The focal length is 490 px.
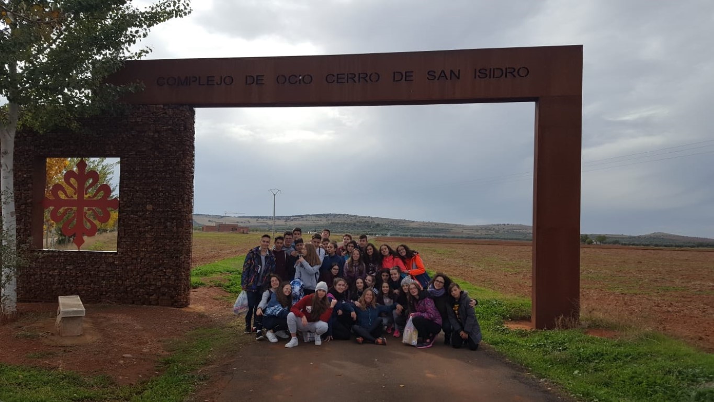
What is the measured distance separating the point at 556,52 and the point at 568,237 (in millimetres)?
3402

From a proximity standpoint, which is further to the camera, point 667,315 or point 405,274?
point 667,315

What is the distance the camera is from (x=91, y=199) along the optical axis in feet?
33.8

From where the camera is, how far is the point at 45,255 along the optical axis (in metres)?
10.2

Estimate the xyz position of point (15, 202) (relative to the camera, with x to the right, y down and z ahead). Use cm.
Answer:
(-721, 3, 1030)

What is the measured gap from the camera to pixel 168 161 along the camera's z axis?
32.6 feet

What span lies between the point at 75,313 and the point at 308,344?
11.0ft

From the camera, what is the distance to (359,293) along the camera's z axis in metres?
7.96

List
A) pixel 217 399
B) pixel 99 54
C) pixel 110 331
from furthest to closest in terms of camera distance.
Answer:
1. pixel 99 54
2. pixel 110 331
3. pixel 217 399

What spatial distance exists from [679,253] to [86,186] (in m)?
54.4

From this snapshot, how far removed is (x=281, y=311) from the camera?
7.39 m

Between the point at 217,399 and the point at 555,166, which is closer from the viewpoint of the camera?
the point at 217,399

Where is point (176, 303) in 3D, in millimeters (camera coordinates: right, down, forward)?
(-3657, 2072, 9891)

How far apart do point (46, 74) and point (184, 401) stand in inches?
249

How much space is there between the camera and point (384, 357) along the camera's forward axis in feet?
21.5

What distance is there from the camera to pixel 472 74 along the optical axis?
923cm

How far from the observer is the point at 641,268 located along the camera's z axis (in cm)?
2925

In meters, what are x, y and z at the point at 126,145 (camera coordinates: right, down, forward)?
(-4.74, -1.14, 10.05)

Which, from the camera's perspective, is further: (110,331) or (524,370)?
(110,331)

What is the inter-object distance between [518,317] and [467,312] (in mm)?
3408

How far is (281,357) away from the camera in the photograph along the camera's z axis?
653 centimetres

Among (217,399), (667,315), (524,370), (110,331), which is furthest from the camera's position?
(667,315)

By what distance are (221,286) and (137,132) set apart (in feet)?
19.4
